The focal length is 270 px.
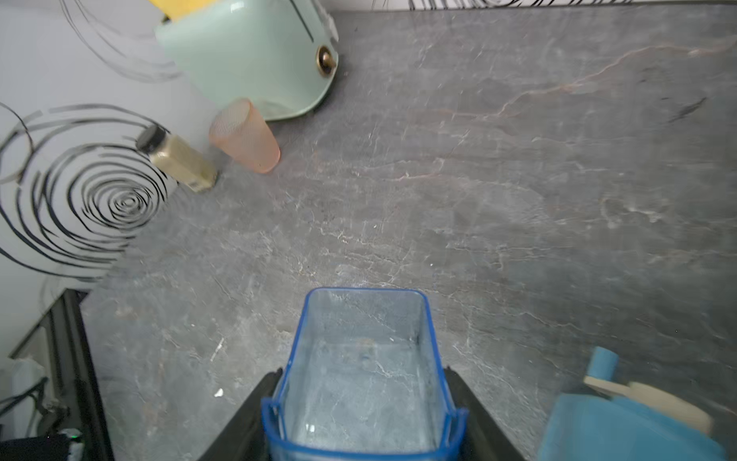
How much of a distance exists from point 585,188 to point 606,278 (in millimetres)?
74

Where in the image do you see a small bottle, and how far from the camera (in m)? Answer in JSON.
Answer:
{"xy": [180, 158], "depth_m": 0.397}

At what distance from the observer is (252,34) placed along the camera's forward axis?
31.9cm

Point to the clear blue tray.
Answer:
(365, 358)

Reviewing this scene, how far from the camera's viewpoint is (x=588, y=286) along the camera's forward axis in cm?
20.6

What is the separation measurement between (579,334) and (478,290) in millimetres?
71

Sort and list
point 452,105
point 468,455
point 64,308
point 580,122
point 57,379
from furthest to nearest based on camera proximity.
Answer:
point 64,308, point 57,379, point 452,105, point 580,122, point 468,455

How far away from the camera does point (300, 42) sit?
1.161 ft

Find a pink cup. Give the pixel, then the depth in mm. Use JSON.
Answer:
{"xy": [244, 135], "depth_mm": 349}

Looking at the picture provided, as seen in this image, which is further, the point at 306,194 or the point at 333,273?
the point at 306,194

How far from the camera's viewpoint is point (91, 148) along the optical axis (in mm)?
445

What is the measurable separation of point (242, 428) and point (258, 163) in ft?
1.238

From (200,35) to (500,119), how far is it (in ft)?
1.248

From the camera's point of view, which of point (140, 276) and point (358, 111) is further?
point (140, 276)

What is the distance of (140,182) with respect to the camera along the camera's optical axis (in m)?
0.512

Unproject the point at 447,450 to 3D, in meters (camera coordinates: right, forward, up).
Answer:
(0.018, 0.063, -0.048)

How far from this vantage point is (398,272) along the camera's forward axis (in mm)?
265

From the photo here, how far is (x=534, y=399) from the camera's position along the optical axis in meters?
0.190

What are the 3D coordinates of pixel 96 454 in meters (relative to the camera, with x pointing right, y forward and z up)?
(-0.318, 0.299, -0.244)

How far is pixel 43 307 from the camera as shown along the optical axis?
0.472 meters
